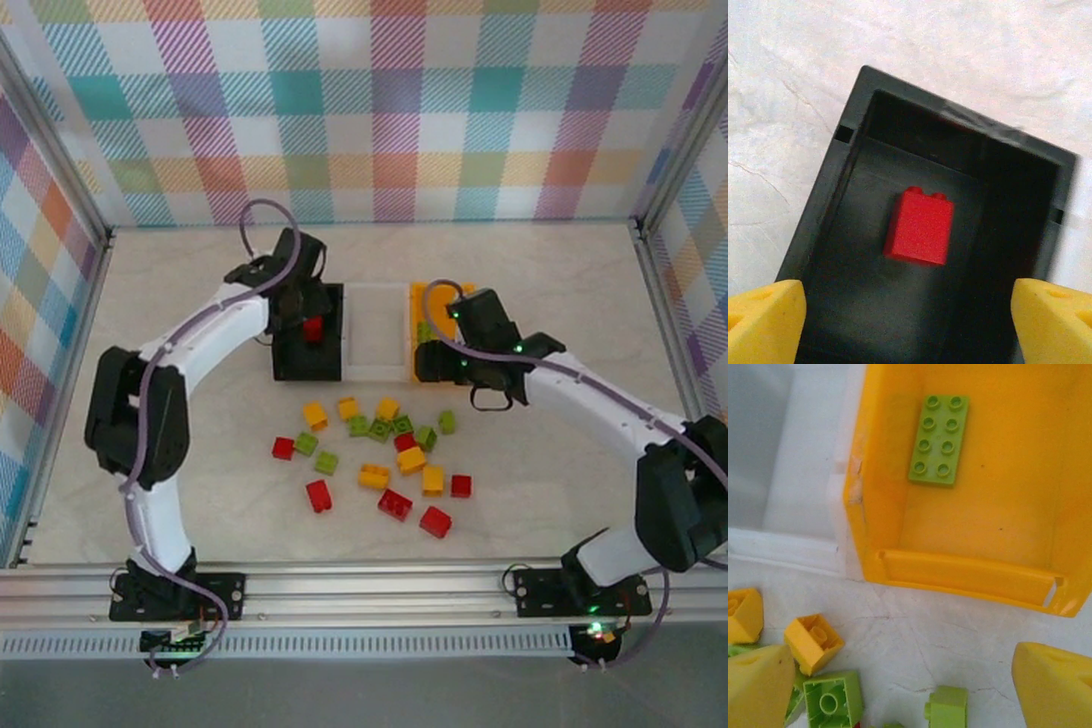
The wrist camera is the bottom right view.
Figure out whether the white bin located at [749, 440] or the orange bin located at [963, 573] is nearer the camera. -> Going with the orange bin.
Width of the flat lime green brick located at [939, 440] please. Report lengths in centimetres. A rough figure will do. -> Best guess: 3 centimetres.
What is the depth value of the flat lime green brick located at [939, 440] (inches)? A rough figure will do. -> I'd estimate 8 inches.
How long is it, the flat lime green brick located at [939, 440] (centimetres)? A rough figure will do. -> Somewhere around 6 centimetres.
